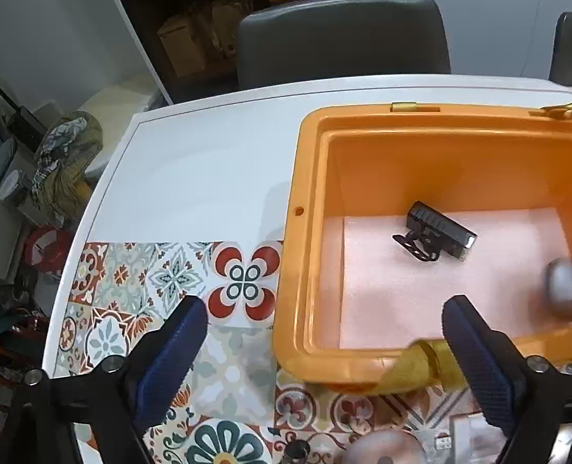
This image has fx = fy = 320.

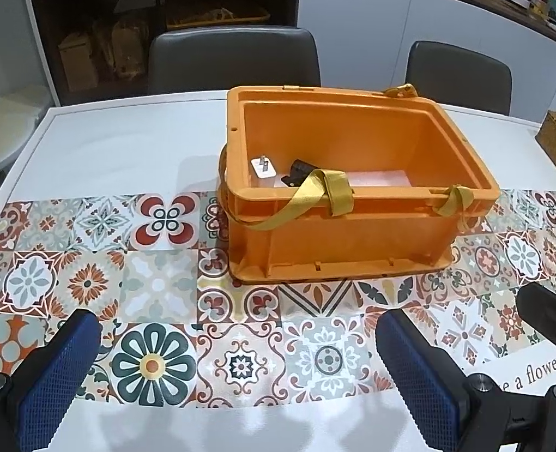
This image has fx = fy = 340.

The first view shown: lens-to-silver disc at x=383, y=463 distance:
195 millimeters
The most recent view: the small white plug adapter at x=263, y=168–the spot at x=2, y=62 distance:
1523 millimeters
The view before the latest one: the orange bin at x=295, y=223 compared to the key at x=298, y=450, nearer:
The orange bin
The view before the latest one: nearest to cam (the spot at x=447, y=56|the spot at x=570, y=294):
The spot at x=570, y=294
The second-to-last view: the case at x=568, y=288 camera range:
196 millimeters
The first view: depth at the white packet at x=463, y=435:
211 millimeters
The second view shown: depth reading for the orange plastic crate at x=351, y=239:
352 millimeters
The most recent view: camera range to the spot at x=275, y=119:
414 millimeters
